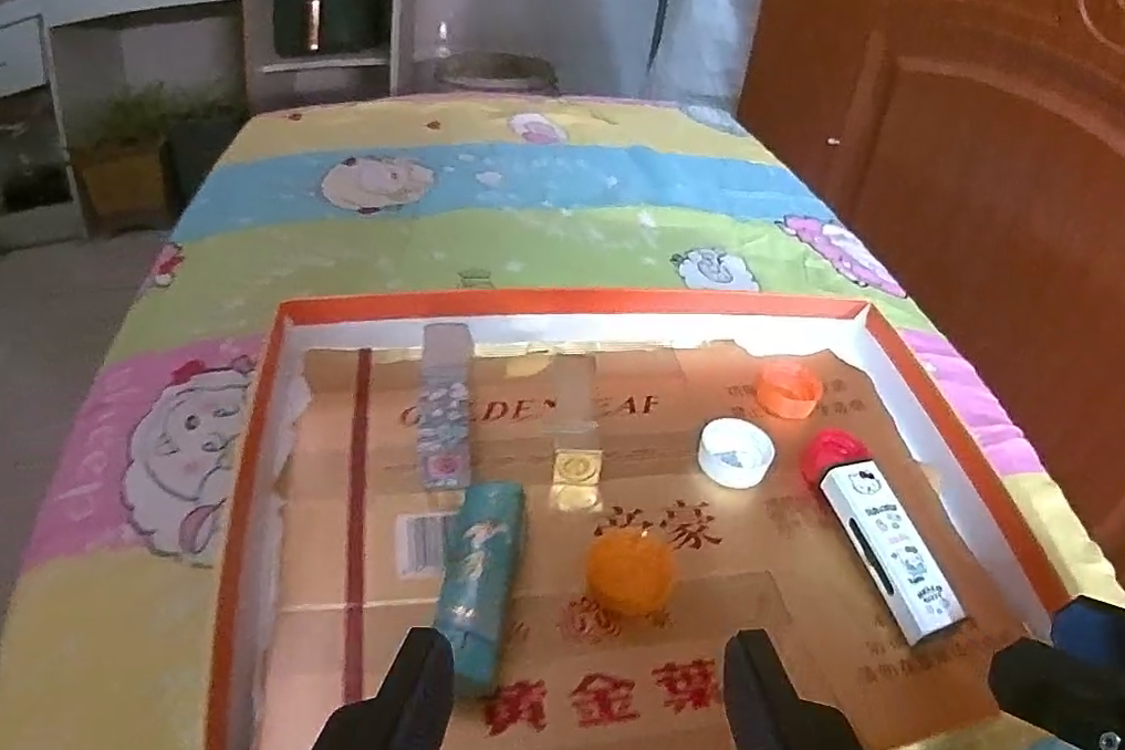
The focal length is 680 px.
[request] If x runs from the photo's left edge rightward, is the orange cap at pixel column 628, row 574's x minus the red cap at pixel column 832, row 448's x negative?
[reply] Yes.
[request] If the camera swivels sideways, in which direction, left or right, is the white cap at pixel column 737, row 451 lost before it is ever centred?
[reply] Left.
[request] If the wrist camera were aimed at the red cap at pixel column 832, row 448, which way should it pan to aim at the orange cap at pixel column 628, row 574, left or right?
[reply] Left.
